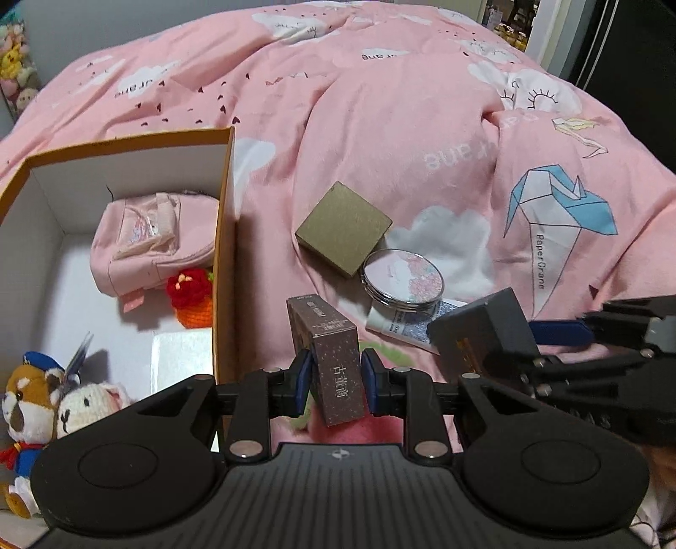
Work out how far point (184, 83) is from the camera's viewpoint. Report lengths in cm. ~39.2 cm
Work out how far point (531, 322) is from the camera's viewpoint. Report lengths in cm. ~20.3 cm
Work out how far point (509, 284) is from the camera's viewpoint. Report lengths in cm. ~26.5 cm
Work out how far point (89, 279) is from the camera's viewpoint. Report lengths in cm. ~23.8 cm
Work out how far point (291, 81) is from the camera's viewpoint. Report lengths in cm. ~37.8 cm
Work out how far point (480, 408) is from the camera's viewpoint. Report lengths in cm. ~7.3 cm
